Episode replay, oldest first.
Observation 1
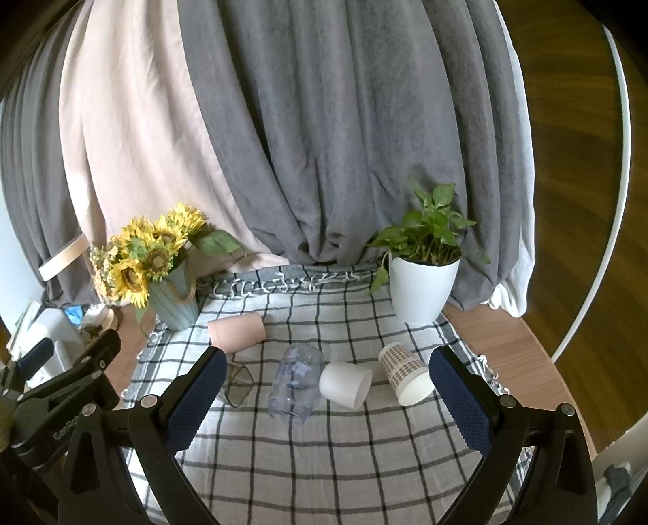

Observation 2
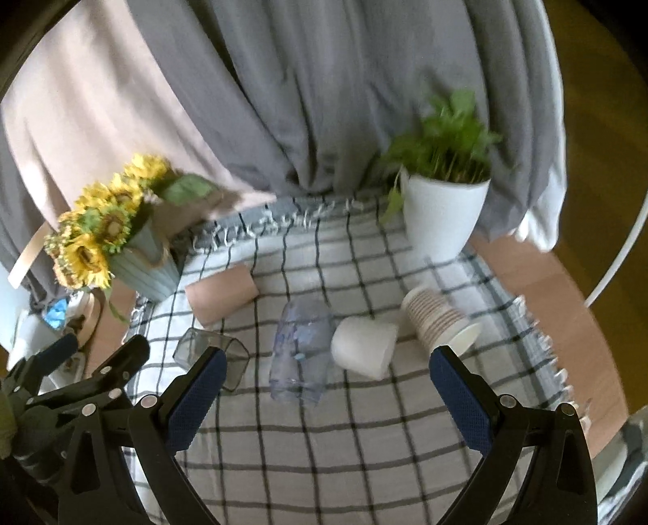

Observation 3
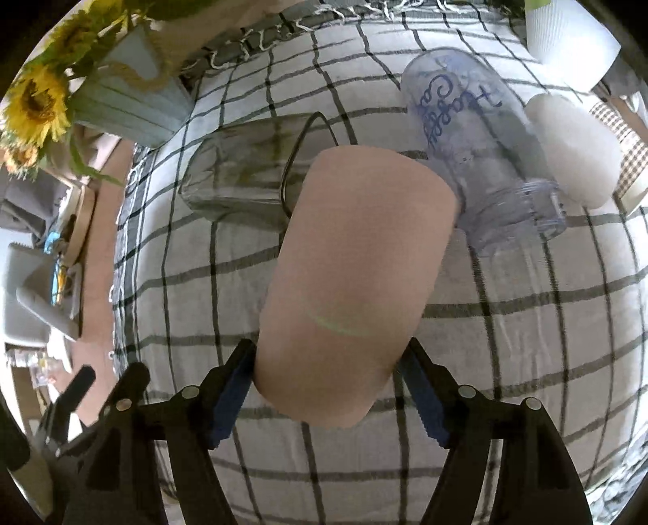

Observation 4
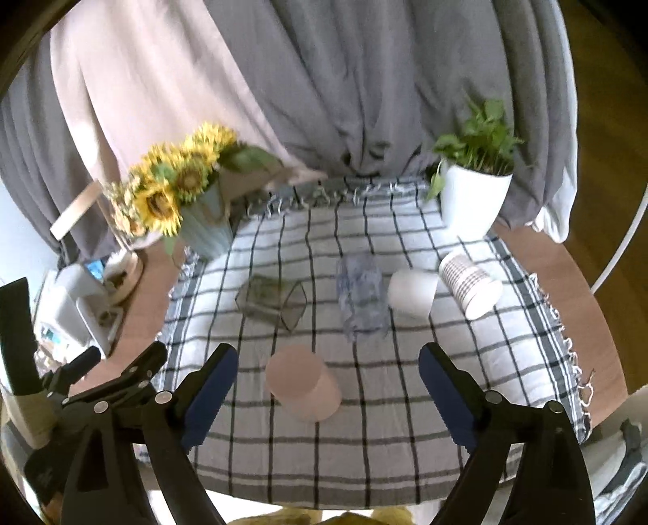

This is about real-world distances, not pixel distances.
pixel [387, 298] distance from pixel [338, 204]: 0.301 m
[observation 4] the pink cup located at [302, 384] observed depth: 0.212 m
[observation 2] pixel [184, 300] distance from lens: 0.421 m
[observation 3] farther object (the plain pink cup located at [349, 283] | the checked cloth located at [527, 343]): The checked cloth
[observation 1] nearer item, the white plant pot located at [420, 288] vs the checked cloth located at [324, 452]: The checked cloth
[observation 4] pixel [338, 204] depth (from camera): 0.555 m
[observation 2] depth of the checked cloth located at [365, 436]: 0.239 m
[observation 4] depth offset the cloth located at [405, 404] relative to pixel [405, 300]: -0.043 m
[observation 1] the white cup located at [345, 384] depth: 0.324 m
